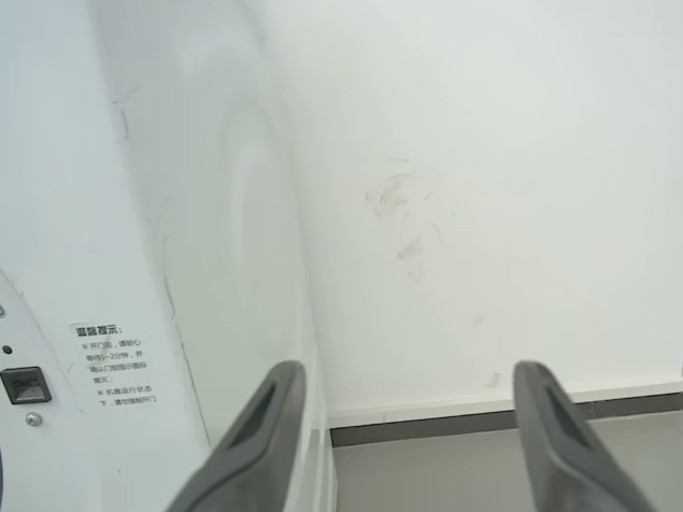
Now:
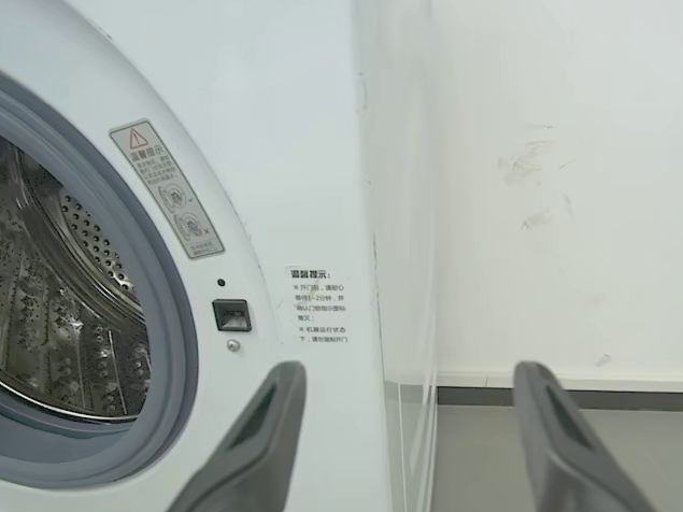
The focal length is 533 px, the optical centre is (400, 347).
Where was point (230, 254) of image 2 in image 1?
[11, 317]
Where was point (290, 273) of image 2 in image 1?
[76, 332]
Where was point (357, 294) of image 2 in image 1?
[157, 347]
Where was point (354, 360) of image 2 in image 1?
[167, 420]
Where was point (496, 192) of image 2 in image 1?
[366, 227]
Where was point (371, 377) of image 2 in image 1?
[191, 435]
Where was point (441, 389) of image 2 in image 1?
[335, 431]
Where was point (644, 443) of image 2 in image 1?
hidden
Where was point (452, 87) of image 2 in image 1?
[308, 127]
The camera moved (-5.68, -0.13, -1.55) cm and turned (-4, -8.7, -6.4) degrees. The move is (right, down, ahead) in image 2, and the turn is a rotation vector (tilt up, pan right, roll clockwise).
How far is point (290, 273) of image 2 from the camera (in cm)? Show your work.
In image 1: (76, 332)
Lens distortion: small
Corrected for the turn = (76, 332) rotated by (4, 8.7, 6.4) degrees = (182, 268)
Shift in x = 182 − 290 = -108 px
Pixels from centre = 182 − 400 = -218 px
Depth = (focal length × move right − pixels from centre × move ahead) ÷ shift = (533 × (-5.68) − (-218) × (-1.55)) ÷ (-108) = (-3027.44 − 337.9) ÷ (-108) = -3365.34 ÷ (-108) = 31.2 cm
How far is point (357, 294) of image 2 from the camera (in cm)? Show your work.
In image 1: (157, 347)
Lens distortion: small
Corrected for the turn = (157, 347) rotated by (4, 8.7, 6.4) degrees = (252, 289)
Shift in x = 252 − 357 = -105 px
Pixels from centre = 252 − 400 = -148 px
Depth = (focal length × move right − pixels from centre × move ahead) ÷ shift = (533 × (-5.68) − (-148) × (-1.55)) ÷ (-105) = (-3027.44 − 229.4) ÷ (-105) = -3256.84 ÷ (-105) = 31.0 cm
